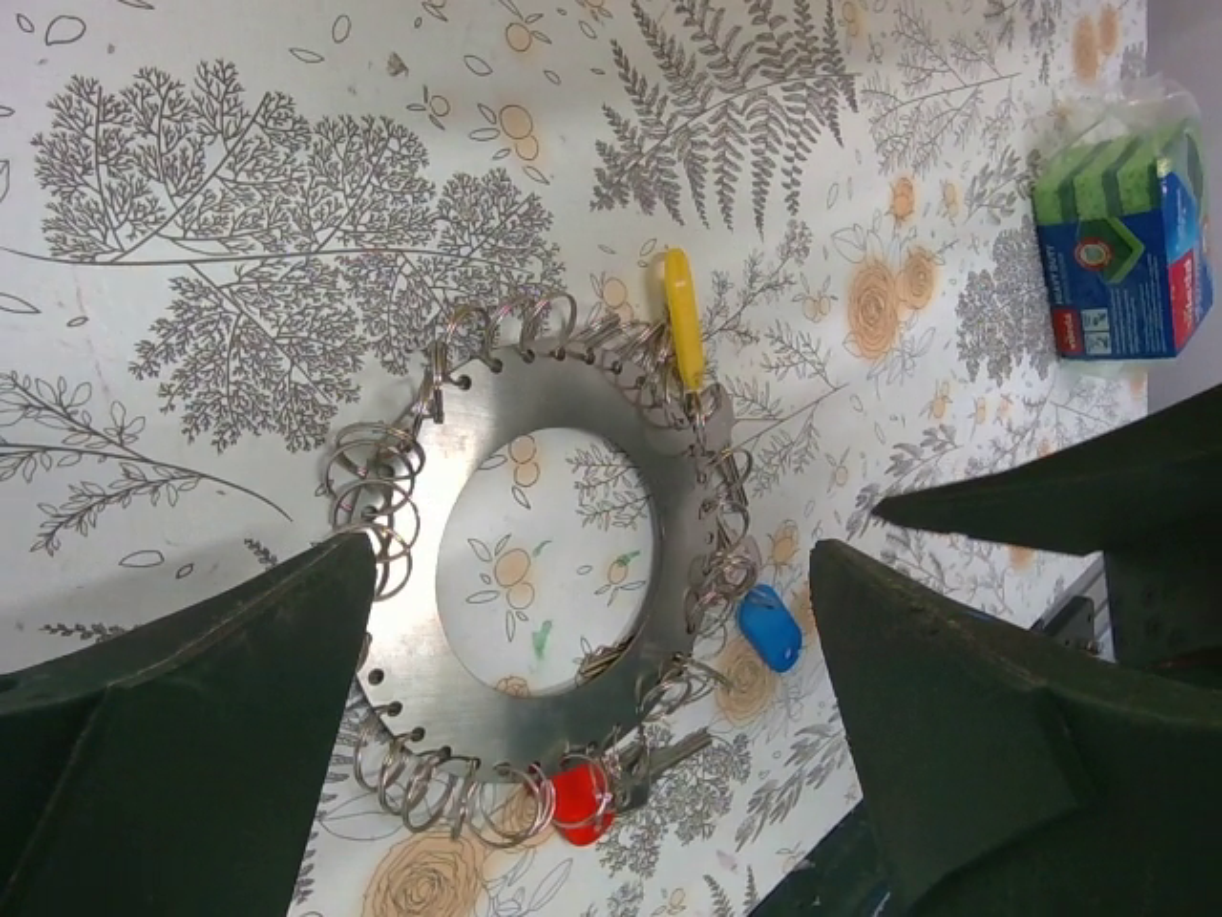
(1) Zoomed in at the bottom of this image and scrolling up, which of the blue tag at <770, 629> or the red tag at <579, 784> comes into view first?
Solution: The red tag.
(2) To make the blue tag at <770, 629> bump the red tag at <579, 784> by a sideways shove, should the shove go leftward or rightward, as the camera sees it?
Solution: Leftward.
(3) Coming at the blue tag at <770, 629> from the side opposite the red tag at <579, 784>: is that the right or left in the camera image?
Solution: Right.
(4) If the image were displayed upside down on a monitor, which of the red tag at <579, 784> or the blue tag at <770, 629> would a viewer see further down the screen?
Solution: The blue tag.
